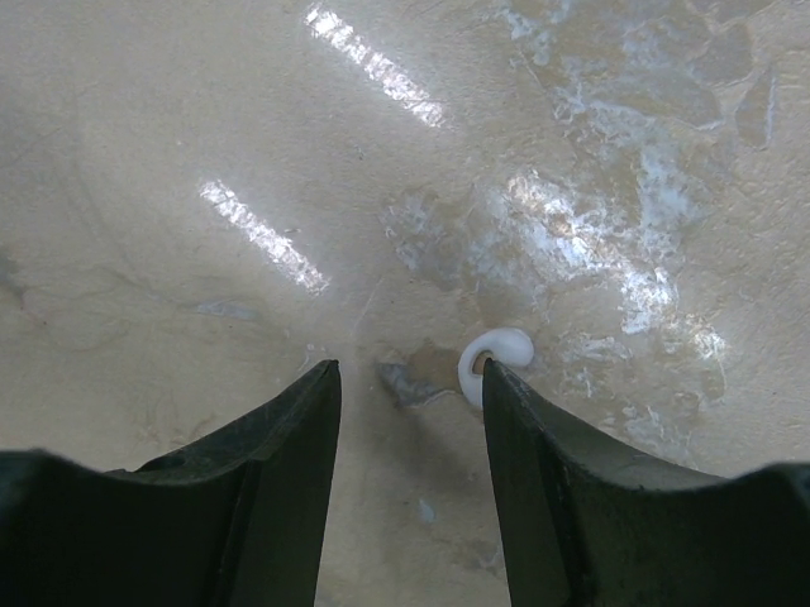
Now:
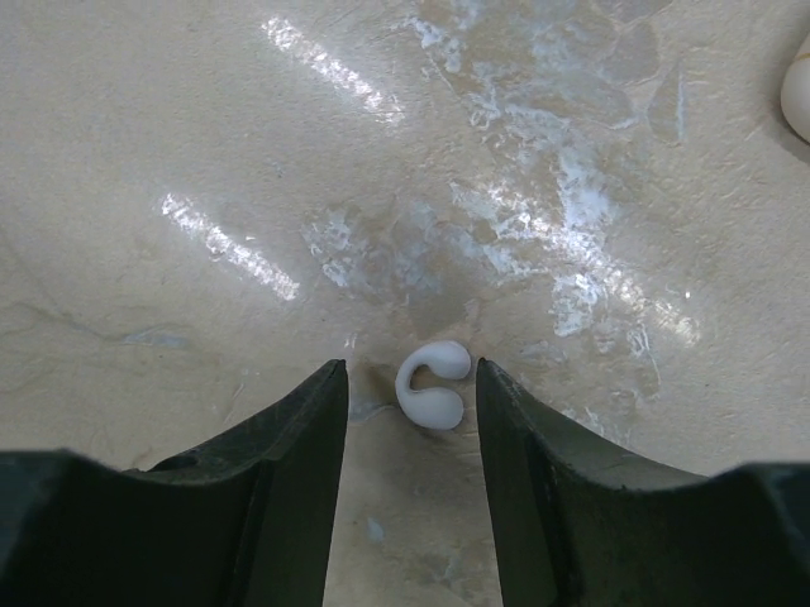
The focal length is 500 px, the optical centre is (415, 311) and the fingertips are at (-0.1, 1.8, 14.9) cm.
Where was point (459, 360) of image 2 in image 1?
[522, 349]
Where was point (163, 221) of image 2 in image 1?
[243, 196]
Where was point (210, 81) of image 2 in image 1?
[300, 62]
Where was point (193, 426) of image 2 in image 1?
[255, 397]
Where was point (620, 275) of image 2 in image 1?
[693, 276]
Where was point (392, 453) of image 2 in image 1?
[449, 437]
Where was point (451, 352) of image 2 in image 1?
[515, 341]
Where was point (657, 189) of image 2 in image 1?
[739, 192]
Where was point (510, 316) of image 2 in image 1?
[578, 310]
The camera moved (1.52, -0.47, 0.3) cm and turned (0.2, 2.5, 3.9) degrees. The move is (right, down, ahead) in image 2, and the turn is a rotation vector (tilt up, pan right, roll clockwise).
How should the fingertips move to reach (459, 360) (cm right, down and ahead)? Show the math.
In image 1: (522, 349)
Lens distortion: small
Without the rotation = (522, 349) rotated by (-0.2, -2.5, -3.9) degrees = (502, 344)
Shift in x = 502 - 459 = 43 px
Pixels from centre = 502 - 415 = 87 px
Depth = (focal length · move right - pixels from centre · move ahead) / shift = (500 · 1.52 - 87 · 0.3) / 43 = (760 - 26.1) / 43 = 733.9 / 43 = 17.1 cm
Right of the camera = (x - centre x) · depth / focal length = (459 - 415) · 17.1 / 500 = 1.5 cm
Down from the camera = (y - centre y) · depth / focal length = (360 - 311) · 17.1 / 500 = 1.7 cm
From the fingertips = (right, down, depth) - fingertips = (1.5, 1.7, 17.1) - (-0.1, 1.8, 14.9) = (1.6, -0.1, 2.2) cm
Between the fingers? maybe
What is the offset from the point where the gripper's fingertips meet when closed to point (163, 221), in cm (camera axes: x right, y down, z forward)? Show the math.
In image 1: (243, 196)
Lens distortion: small
Without the rotation = (243, 196) rotated by (-0.2, -2.5, -3.9) degrees = (211, 209)
Shift in x = 211 - 163 = 48 px
Pixels from centre = 211 - 415 = -204 px
Depth = (focal length · move right - pixels from centre · move ahead) / shift = (500 · 1.52 - (-204) · 0.3) / 48 = (760 - (-61.2)) / 48 = 821.2 / 48 = 17.1 cm
Right of the camera = (x - centre x) · depth / focal length = (163 - 415) · 17.1 / 500 = -8.6 cm
Down from the camera = (y - centre y) · depth / focal length = (221 - 311) · 17.1 / 500 = -3.1 cm
From the fingertips = (right, down, depth) - fingertips = (-8.6, -3.1, 17.1) - (-0.1, 1.8, 14.9) = (-8.5, -4.9, 2.2) cm
Between the fingers? no
